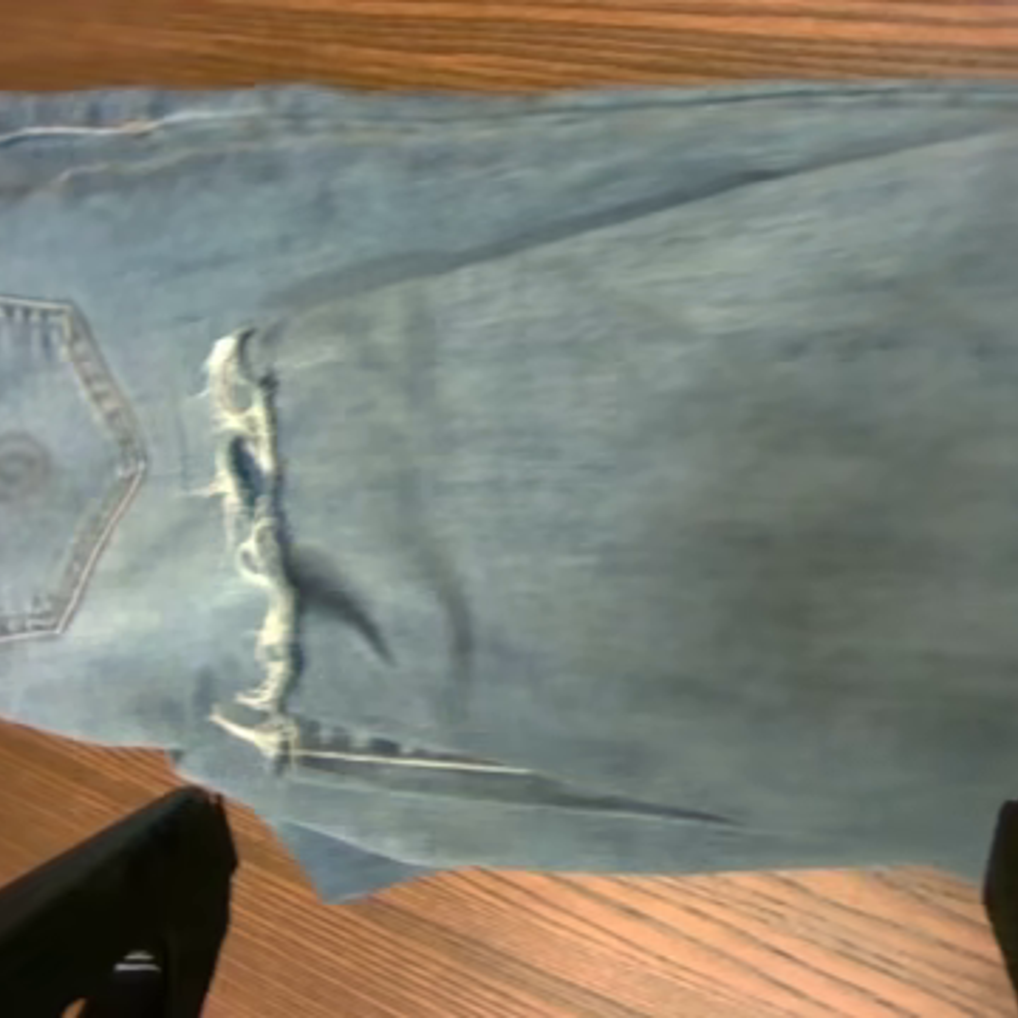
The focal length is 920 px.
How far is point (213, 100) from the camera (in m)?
0.30
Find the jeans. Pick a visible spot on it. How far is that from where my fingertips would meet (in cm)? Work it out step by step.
Where the fingertips would meet: pixel (605, 841), depth ≈ 9.5 cm
Jeans: pixel (663, 482), depth ≈ 25.0 cm
Forward = object depth - fingertip depth = 25.0 - 9.5 = 15.5 cm
Right of the fingertips ≈ 1.5 cm
Down from the fingertips ≈ -4.1 cm
Distance = sqrt(forward^2 + right^2 + down^2) = sqrt(15.5^2 + 1.5^2 + (-4.1)^2) = 16.1 cm
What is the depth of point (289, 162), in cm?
28.6
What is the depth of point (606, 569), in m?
0.26
